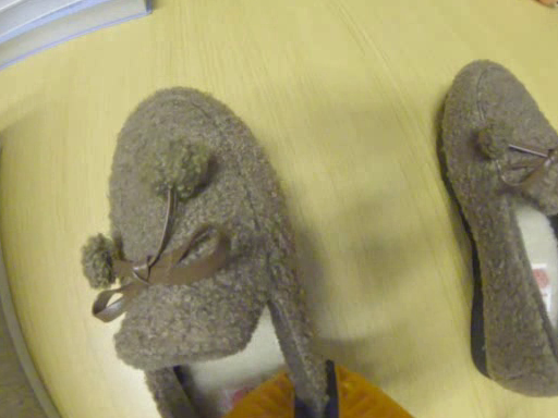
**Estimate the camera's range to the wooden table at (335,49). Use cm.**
25.6 cm

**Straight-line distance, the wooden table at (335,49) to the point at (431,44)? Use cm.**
9.8 cm

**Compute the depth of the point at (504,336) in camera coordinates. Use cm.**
14.0 cm

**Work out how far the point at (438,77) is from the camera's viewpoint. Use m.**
0.257 m

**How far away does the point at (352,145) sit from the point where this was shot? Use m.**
0.224 m

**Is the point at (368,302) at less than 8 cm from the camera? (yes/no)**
No

